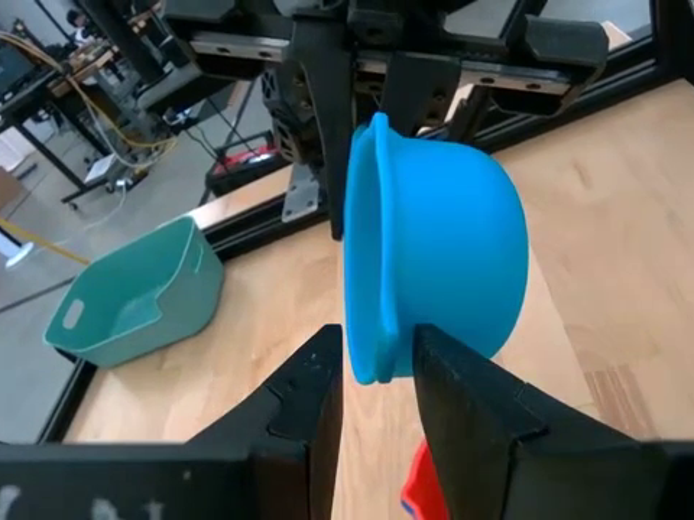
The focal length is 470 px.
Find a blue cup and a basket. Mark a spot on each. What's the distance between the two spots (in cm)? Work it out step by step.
Blue cup: at (437, 240), depth ≈ 10.8 cm
Basket: at (139, 304), depth ≈ 64.4 cm
Offset across the image ≈ 30.9 cm
Depth offset = 64.4 - 10.8 = 53.6 cm
Straight-line distance = √(offset across the image² + depth offset²) = √(30.9² + 53.6²) = 61.9 cm
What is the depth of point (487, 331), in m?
0.113
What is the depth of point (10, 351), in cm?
285.9
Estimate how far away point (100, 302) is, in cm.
62.5
